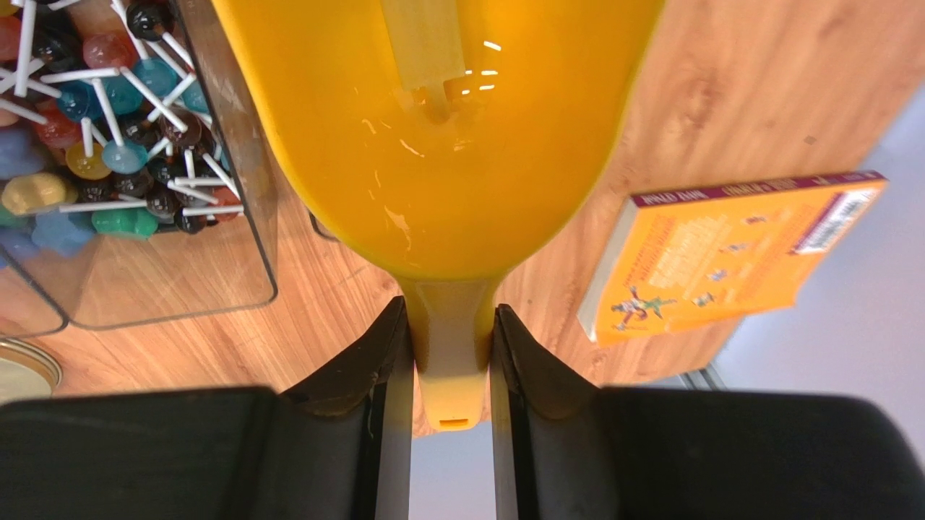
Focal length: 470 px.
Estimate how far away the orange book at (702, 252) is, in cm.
35.4
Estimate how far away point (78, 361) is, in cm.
28.8
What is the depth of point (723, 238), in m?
0.33
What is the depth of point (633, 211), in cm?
29.1
